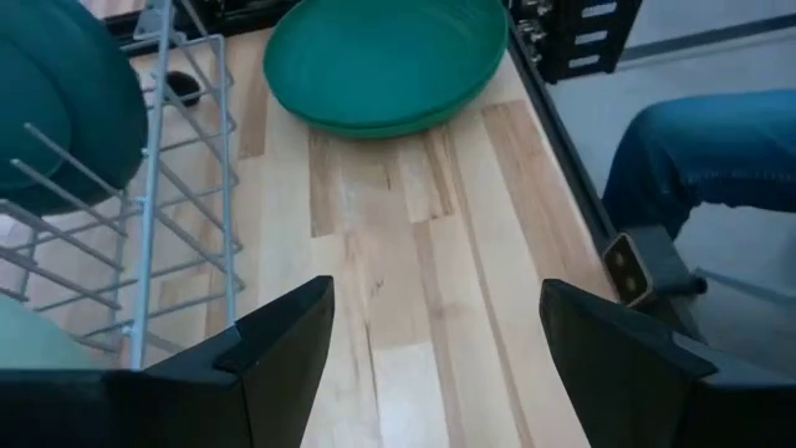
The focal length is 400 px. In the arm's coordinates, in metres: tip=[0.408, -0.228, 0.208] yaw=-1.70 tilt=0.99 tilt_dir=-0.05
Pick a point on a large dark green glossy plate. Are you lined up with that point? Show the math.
Large dark green glossy plate: at (65, 39)
Where the gripper would land if lowered vertically: (455, 430)
Offset right in the image ≈ -0.234 m
Offset up in the image ≈ 0.205 m
Image right, in the arm's axes = (cos(yaw), sin(yaw)) = (cos(-1.70), sin(-1.70)) = (-0.129, -0.992)
Image up, in the arm's axes = (-sin(yaw), cos(yaw)) = (0.992, -0.129)
Move = offset right × image right + offset up × image up = -0.234 × (-0.129, -0.992) + 0.205 × (0.992, -0.129) = (0.234, 0.206) m
New position = tip + move = (0.408, -0.228) + (0.234, 0.206) = (0.642, -0.022) m
Length of the move = √(0.234² + 0.206²) = 0.312 m
Lined up (within 0.02 m)? 0.312 ≥ 0.02, so no
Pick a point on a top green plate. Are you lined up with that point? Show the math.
Top green plate: at (374, 62)
Where the gripper would land if lowered vertically: (455, 430)
Offset right in the image ≈ -0.060 m
Offset up in the image ≈ 0.360 m
Image right, in the arm's axes = (cos(yaw), sin(yaw)) = (cos(-1.70), sin(-1.70)) = (-0.129, -0.992)
Image up, in the arm's axes = (-sin(yaw), cos(yaw)) = (0.992, -0.129)
Move = offset right × image right + offset up × image up = -0.060 × (-0.129, -0.992) + 0.360 × (0.992, -0.129) = (0.365, 0.013) m
New position = tip + move = (0.408, -0.228) + (0.365, 0.013) = (0.773, -0.215) m
Length of the move = √(0.365² + 0.013²) = 0.365 m
Lined up (within 0.02 m)? 0.365 ≥ 0.02, so no
